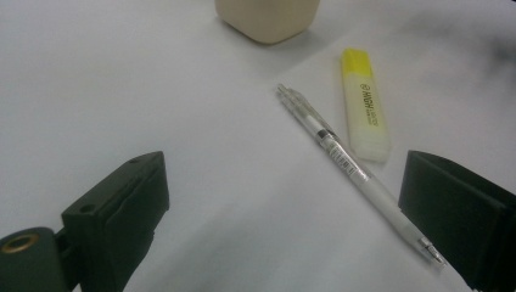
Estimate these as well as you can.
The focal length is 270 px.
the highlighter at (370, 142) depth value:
168 mm.
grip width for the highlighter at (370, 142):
24 mm.
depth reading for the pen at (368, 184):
154 mm.
